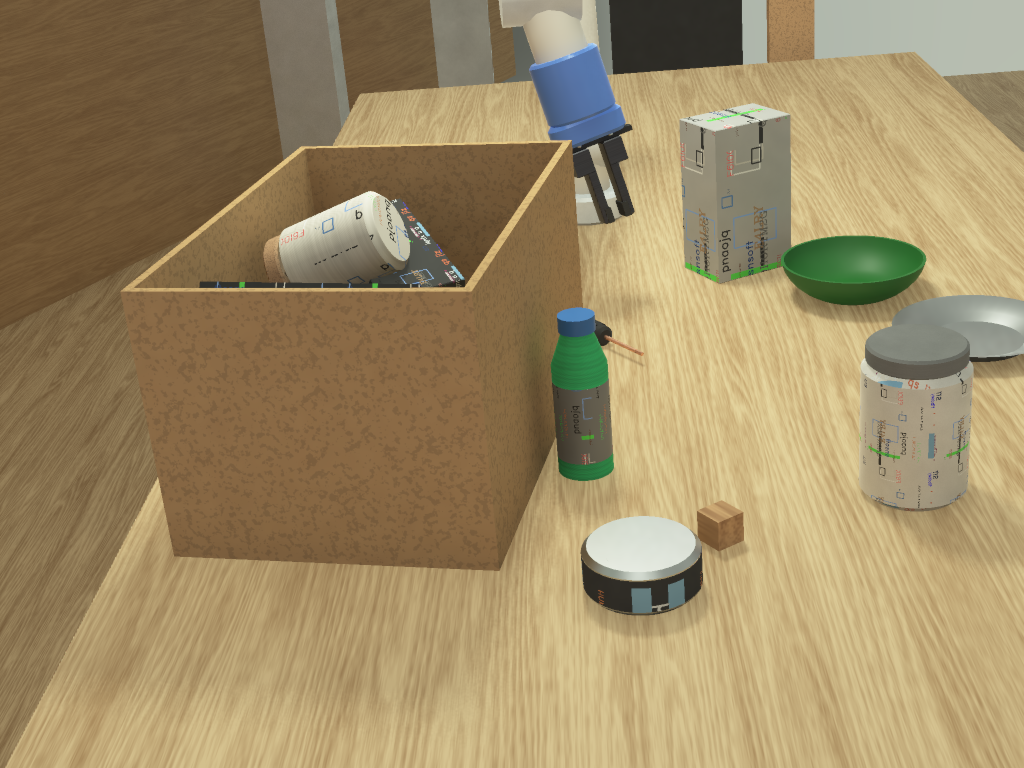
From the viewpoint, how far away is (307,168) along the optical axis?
54.72 inches

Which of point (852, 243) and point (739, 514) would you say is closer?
point (739, 514)

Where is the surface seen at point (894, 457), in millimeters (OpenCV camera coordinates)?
(284, 55, 1097)

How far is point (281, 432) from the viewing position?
42.38 inches

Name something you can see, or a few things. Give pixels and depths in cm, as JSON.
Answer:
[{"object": "plate", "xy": [975, 321], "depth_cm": 142.6}, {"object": "bowl", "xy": [853, 267], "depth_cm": 156.8}]

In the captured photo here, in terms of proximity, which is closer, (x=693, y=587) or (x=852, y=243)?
(x=693, y=587)

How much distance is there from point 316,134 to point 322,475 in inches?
143.89

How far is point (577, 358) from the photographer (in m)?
1.163

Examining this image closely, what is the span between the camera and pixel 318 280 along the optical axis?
4.037ft

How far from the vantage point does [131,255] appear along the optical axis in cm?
446.7

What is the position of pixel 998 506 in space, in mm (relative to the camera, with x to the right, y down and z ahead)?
(366, 92, 1111)

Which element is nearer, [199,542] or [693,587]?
[693,587]

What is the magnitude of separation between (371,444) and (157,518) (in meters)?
0.244

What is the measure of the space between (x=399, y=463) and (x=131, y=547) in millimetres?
250

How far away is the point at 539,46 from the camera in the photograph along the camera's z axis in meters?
1.455

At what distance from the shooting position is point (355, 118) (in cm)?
241.5

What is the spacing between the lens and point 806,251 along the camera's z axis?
1.568 metres

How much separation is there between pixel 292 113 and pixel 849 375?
3485mm
